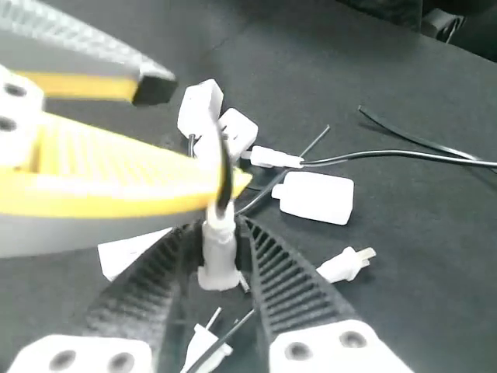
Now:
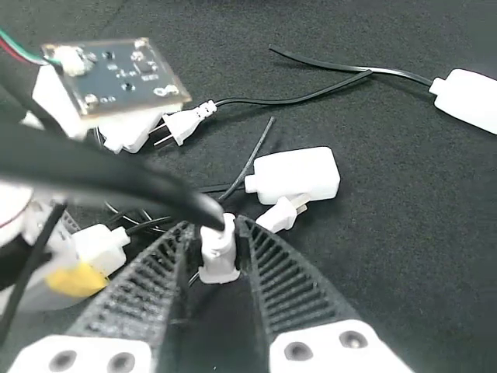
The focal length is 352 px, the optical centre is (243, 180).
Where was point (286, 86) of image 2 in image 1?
[367, 147]
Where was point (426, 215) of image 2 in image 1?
[482, 303]
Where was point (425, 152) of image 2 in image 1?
[491, 242]
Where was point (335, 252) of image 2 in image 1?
[389, 316]
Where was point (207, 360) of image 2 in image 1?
out of view
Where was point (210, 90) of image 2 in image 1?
[296, 134]
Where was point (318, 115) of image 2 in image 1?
[393, 181]
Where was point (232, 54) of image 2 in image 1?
[322, 105]
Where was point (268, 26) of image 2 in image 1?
[359, 87]
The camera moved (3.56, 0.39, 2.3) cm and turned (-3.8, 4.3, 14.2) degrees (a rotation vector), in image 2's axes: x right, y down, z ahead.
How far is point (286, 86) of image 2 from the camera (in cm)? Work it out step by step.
Same point in image 1: (367, 147)
Lens distortion: small
Without the rotation = (367, 147) rotated by (3.8, -4.3, -14.2) degrees = (325, 99)
Parallax in x = 325 - 286 = 39 px
Pixels from centre = 325 - 243 = 82 px
Depth = (focal length * move right - pixels from centre * move ahead) / parallax = (352 * 3.56 - 82 * 2.3) / 39 = (1253.12 - 188.6) / 39 = 1064.52 / 39 = 27.3 cm
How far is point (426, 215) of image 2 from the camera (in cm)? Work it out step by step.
Same point in image 1: (482, 303)
Lens distortion: small
Without the rotation = (482, 303) rotated by (3.8, -4.3, -14.2) degrees = (461, 218)
Parallax in x = 461 - 426 = 35 px
Pixels from centre = 461 - 243 = 218 px
Depth = (focal length * move right - pixels from centre * move ahead) / parallax = (352 * 3.56 - 218 * 2.3) / 35 = (1253.12 - 501.4) / 35 = 751.72 / 35 = 21.5 cm
